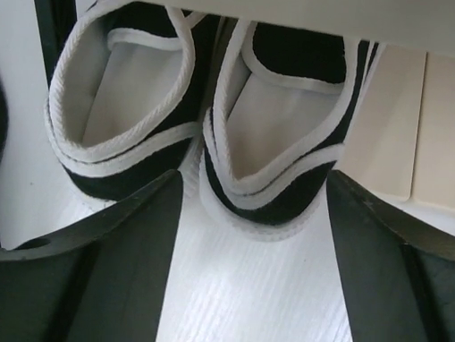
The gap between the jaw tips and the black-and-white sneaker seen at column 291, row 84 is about 5 centimetres.
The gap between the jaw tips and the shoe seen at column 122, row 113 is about 10 centimetres.
